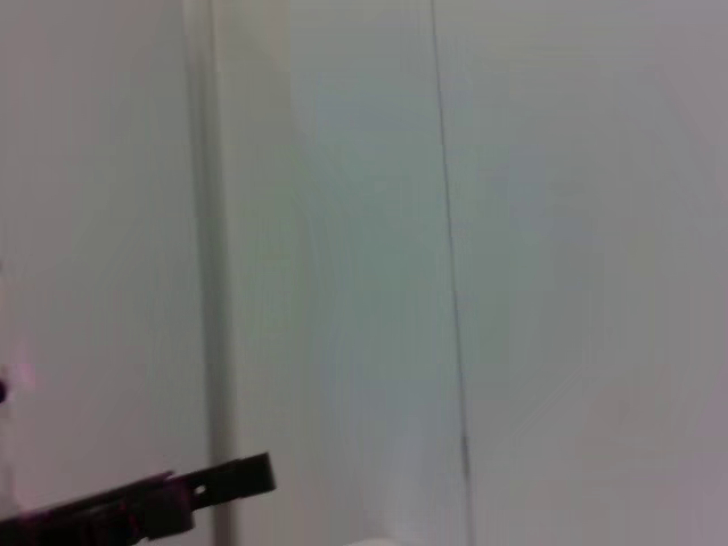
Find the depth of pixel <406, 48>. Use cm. 72.7 cm
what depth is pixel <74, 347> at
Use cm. 118.5 cm
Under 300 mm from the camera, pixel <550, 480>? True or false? false
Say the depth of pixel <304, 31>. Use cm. 92.2 cm
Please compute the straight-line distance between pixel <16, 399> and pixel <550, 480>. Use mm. 919 mm
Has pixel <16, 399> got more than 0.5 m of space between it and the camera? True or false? true
